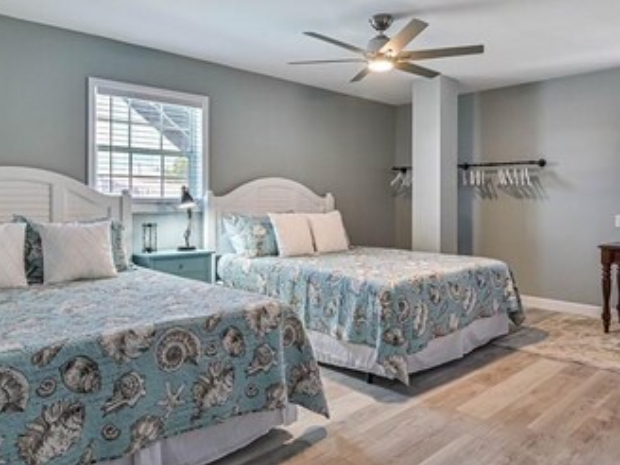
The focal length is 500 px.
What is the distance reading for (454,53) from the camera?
132 inches

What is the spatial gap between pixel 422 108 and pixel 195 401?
4.24 metres

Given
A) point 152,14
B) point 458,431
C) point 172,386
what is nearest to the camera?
point 172,386

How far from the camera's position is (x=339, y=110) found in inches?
242

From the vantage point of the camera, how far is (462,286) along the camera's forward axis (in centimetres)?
381

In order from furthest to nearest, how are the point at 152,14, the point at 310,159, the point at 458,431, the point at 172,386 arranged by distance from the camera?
the point at 310,159 → the point at 152,14 → the point at 458,431 → the point at 172,386

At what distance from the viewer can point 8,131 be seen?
3738mm

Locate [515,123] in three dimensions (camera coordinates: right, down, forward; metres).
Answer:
(2.37, -1.27, 5.67)

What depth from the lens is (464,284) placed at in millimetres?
3822

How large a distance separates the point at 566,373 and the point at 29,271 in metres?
3.67

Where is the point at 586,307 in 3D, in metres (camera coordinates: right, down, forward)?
(2.90, 0.76, 5.21)

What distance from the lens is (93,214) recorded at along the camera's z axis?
159 inches

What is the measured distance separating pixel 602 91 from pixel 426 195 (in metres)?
2.06

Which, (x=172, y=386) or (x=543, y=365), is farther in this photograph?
(x=543, y=365)

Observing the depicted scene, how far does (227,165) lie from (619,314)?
13.4ft

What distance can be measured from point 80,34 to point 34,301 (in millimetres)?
2427

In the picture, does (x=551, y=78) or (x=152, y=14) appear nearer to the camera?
(x=152, y=14)

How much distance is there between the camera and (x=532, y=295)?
564cm

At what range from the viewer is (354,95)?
6.29 m

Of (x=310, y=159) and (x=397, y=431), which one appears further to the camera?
(x=310, y=159)

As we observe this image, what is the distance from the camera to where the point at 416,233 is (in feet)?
18.4

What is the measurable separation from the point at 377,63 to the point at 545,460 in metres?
2.59

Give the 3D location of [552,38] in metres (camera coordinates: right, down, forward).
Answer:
(2.00, -1.60, 3.99)
